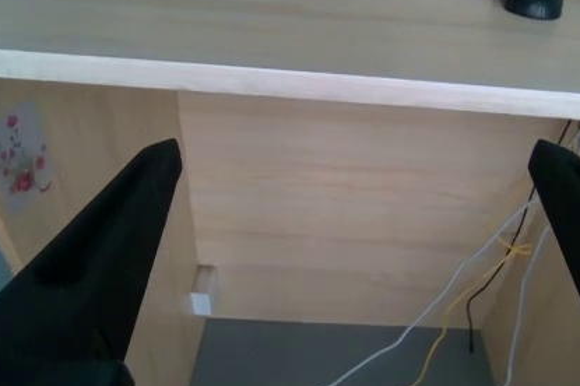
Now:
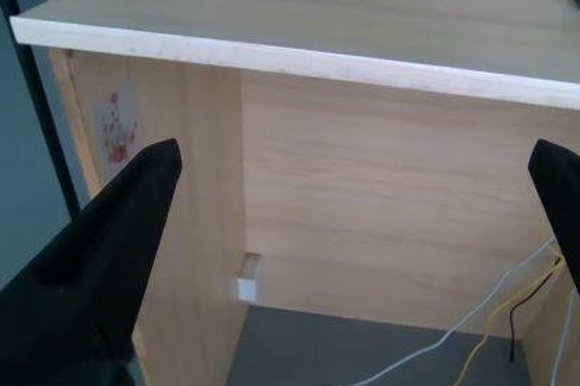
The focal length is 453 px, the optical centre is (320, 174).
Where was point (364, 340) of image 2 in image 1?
[325, 344]
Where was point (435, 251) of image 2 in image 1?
[389, 249]
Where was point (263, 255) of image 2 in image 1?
[216, 266]
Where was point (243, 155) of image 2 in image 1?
[186, 166]
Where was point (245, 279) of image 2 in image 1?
[198, 292]
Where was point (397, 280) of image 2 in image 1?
[354, 281]
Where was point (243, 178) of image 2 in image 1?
[188, 189]
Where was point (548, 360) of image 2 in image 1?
[505, 347]
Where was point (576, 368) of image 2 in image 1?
[531, 354]
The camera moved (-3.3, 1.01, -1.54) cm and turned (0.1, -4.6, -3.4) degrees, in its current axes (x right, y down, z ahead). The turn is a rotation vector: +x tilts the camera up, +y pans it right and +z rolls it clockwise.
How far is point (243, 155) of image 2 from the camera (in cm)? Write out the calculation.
Same point in image 1: (186, 166)
Lens distortion: small
Corrected for the turn = (186, 166) rotated by (-0.1, 4.6, 3.4) degrees = (225, 160)
Disparity in x = 225 - 243 = -18 px
Pixels from centre = 225 - 320 = -95 px
Depth = (focal length × move right - pixels from centre × move ahead) / disparity = (453 × (-3.3) - (-95) × (-1.54)) / (-18) = (-1494.9 - 146.3) / (-18) = -1641.2 / (-18) = 91.2 cm
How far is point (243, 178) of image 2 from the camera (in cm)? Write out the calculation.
Same point in image 1: (188, 189)
Lens distortion: small
Corrected for the turn = (188, 189) rotated by (-0.1, 4.6, 3.4) degrees = (226, 183)
Disparity in x = 226 - 243 = -17 px
Pixels from centre = 226 - 320 = -94 px
Depth = (focal length × move right - pixels from centre × move ahead) / disparity = (453 × (-3.3) - (-94) × (-1.54)) / (-17) = (-1494.9 - 144.76) / (-17) = -1639.66 / (-17) = 96.5 cm
